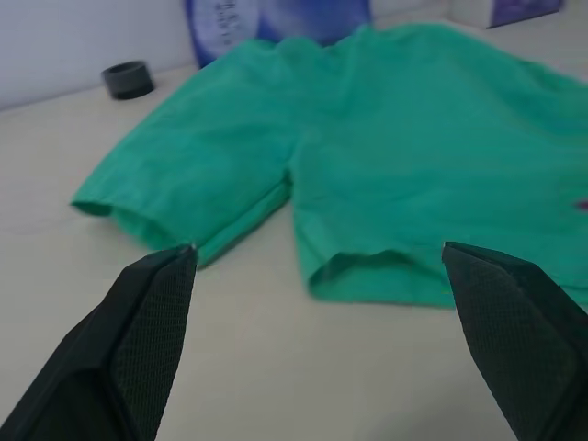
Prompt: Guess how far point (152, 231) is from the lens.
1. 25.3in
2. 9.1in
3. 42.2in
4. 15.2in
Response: 2

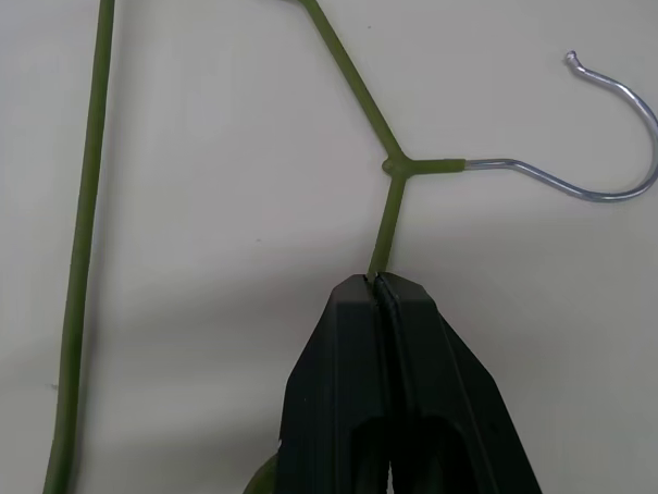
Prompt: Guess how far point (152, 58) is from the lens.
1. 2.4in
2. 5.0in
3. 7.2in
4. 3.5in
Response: 2

